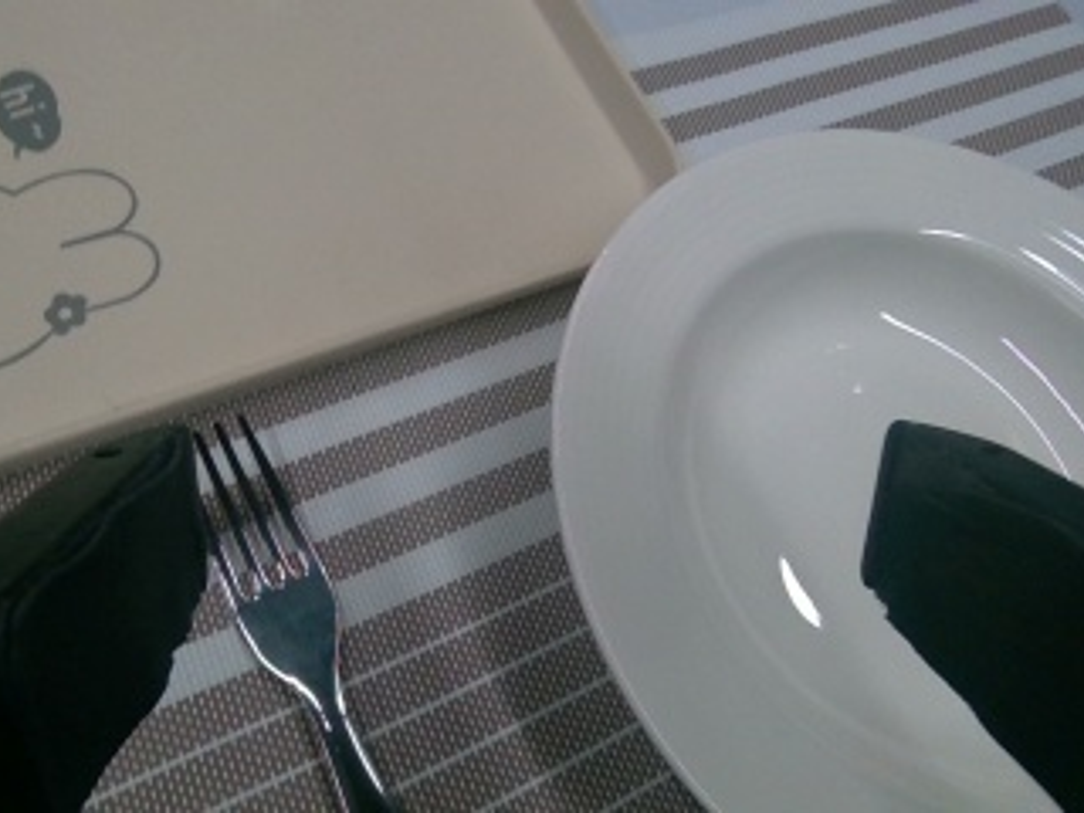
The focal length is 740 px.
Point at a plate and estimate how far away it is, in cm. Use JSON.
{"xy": [858, 279], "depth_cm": 21.9}
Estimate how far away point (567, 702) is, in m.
0.18
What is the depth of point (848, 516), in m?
0.20
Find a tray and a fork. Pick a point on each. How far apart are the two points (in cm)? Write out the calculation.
Tray: pixel (113, 204), depth ≈ 21.5 cm
Fork: pixel (279, 587), depth ≈ 18.0 cm
Gap in the image plane ≈ 11.9 cm
Depth gap = 21.5 − 18.0 = 3.5 cm
Straight-line distance = √(gap in the image plane² + depth gap²) = √(11.9² + 3.5²) = 12.4 cm
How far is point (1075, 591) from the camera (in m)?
0.07
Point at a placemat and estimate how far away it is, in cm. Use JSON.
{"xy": [408, 431], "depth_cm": 20.3}
